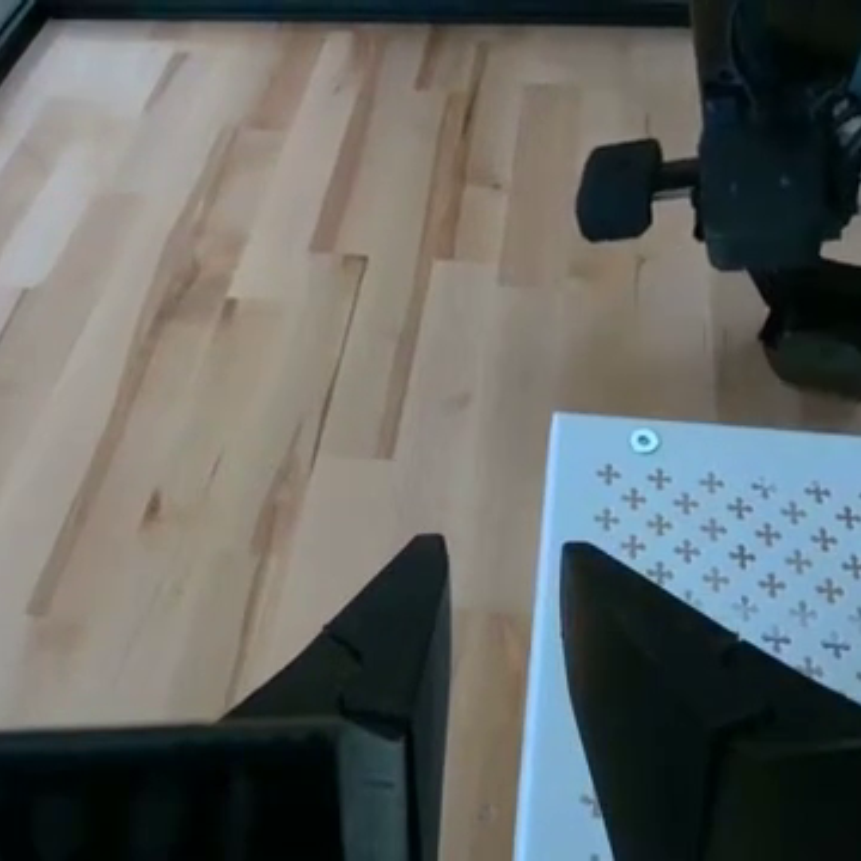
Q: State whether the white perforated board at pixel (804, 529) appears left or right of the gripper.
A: right
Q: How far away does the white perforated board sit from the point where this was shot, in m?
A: 0.231 meters
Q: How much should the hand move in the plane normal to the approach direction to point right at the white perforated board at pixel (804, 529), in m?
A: 0.098 meters right, 0.049 meters down
